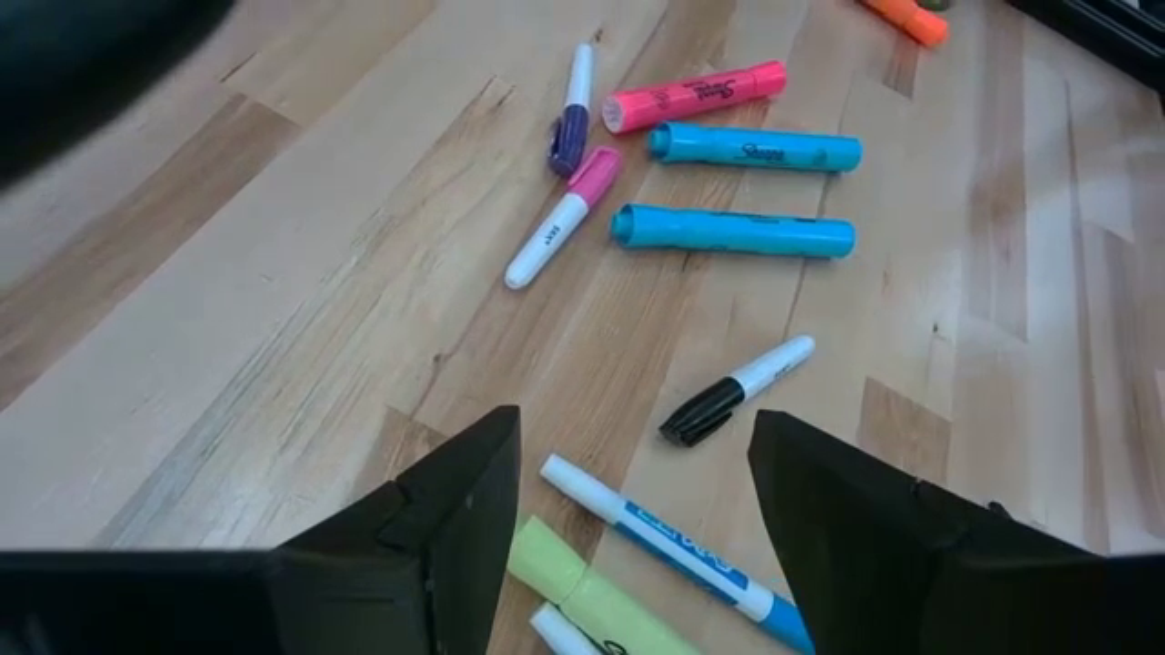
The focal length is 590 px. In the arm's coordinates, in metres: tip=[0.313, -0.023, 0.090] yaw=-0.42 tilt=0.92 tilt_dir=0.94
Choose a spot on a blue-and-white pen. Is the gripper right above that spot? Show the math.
Blue-and-white pen: at (665, 543)
Going straight down, the gripper lands at: (545, 535)
Error right in the picture ≈ 0.042 m
Error up in the picture ≈ 0.001 m
Picture right, in the arm's axes = (cos(yaw), sin(yaw)) = (cos(-0.42), sin(-0.42)) = (0.913, -0.408)
Picture up, in the arm's axes = (-sin(yaw), cos(yaw)) = (0.408, 0.913)
Move = error right * picture right + error up * picture up = 0.042 * (0.913, -0.408) + 0.001 * (0.408, 0.913) = (0.039, -0.016) m
Goal = tip + move = (0.313, -0.023) + (0.039, -0.016) = (0.352, -0.039) m
Length of the move = sqrt(0.039^2 + (-0.016)^2) = 0.042 m
Lined up (within 0.02 m)? 0.042 >= 0.02, so no
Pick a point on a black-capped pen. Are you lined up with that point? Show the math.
Black-capped pen: at (732, 390)
Going straight down, the gripper lands at: (545, 535)
Error right in the picture ≈ 0.072 m
Error up in the picture ≈ 0.059 m
Picture right, in the arm's axes = (cos(yaw), sin(yaw)) = (cos(-0.42), sin(-0.42)) = (0.913, -0.408)
Picture up, in the arm's axes = (-sin(yaw), cos(yaw)) = (0.408, 0.913)
Move = error right * picture right + error up * picture up = 0.072 * (0.913, -0.408) + 0.059 * (0.408, 0.913) = (0.090, 0.024) m
Goal = tip + move = (0.313, -0.023) + (0.090, 0.024) = (0.403, 0.001) m
Length of the move = sqrt(0.090^2 + 0.024^2) = 0.093 m
Lined up (within 0.02 m)? 0.093 >= 0.02, so no
